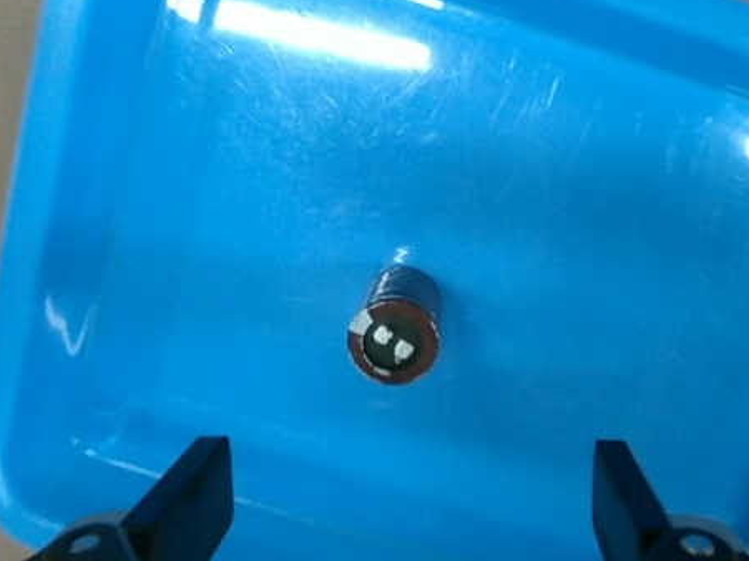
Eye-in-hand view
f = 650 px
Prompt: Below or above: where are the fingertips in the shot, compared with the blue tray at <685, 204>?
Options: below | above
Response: below

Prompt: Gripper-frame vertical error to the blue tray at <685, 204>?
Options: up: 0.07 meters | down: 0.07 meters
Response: up: 0.07 meters

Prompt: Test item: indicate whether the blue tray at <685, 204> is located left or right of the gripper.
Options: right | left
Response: right

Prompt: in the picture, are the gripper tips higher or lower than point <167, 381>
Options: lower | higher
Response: lower

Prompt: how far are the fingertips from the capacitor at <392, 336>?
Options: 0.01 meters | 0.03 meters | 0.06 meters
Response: 0.06 meters

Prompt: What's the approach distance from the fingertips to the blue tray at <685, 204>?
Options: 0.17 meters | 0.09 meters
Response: 0.09 meters

